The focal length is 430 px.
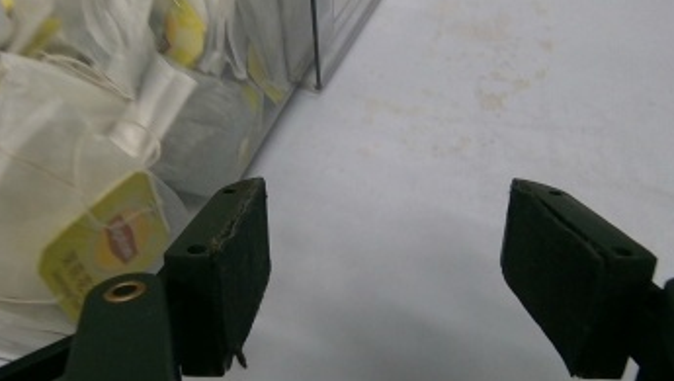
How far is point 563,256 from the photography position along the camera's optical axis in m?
0.076

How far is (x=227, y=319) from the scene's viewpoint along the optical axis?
2.82 inches

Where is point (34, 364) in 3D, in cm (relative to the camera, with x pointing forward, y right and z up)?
(6.2, -4.3, -2.5)

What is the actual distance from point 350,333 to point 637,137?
137mm

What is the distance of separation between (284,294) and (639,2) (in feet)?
0.757

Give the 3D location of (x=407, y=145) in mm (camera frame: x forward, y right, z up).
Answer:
(165, 27, 17)

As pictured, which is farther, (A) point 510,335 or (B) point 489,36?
(B) point 489,36

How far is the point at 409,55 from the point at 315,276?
0.373 feet

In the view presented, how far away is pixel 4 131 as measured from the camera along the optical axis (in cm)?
8.5

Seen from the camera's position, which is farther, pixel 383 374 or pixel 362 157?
pixel 362 157

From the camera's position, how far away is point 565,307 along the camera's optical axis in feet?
0.247

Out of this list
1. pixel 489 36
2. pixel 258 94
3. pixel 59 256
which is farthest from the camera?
pixel 489 36

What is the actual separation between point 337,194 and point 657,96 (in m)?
0.145

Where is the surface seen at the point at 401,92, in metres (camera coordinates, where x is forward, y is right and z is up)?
(0.181, 0.028, 0.042)

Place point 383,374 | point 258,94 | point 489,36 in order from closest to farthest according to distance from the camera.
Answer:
point 383,374 → point 258,94 → point 489,36

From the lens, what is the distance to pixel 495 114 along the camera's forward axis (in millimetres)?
173

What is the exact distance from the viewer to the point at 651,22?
205 mm

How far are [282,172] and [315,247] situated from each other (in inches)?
1.32

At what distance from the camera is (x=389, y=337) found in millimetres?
125

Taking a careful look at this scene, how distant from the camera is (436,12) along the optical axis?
21.2cm

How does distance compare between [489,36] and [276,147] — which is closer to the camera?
[276,147]

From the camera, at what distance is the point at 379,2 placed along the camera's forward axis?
0.714 ft

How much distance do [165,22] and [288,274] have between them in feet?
0.267
